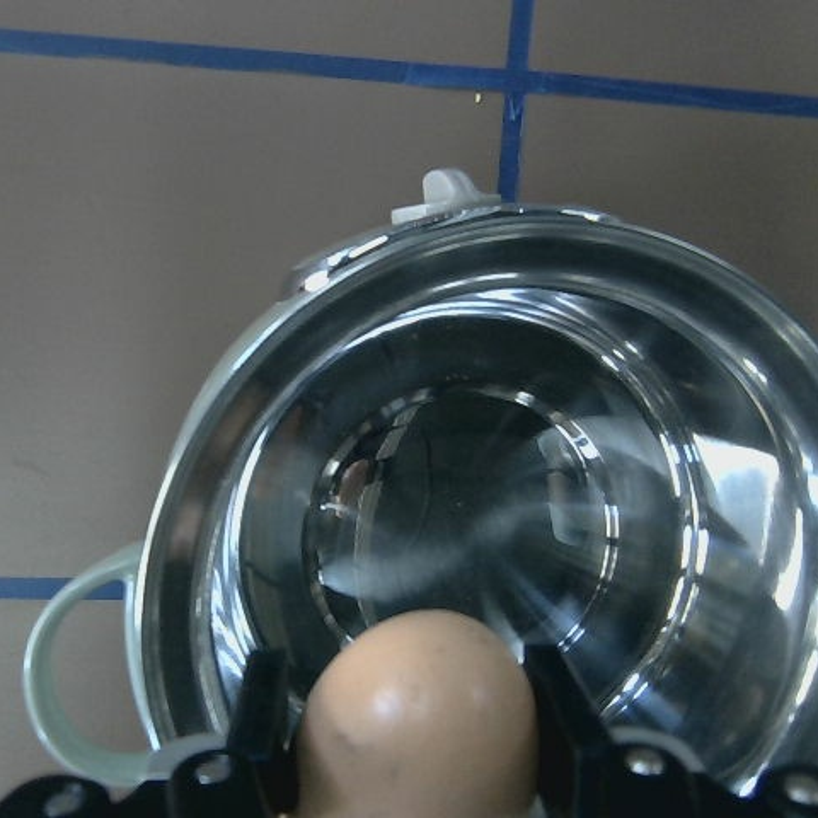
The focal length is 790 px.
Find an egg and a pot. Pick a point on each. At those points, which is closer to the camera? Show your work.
Egg: pixel (418, 725), depth ≈ 13.2 cm
Pot: pixel (539, 421), depth ≈ 33.2 cm
Comparison: 13.2 < 33.2
Answer: egg
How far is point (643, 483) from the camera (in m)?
0.321
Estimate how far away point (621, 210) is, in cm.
36.9
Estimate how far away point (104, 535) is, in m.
0.357
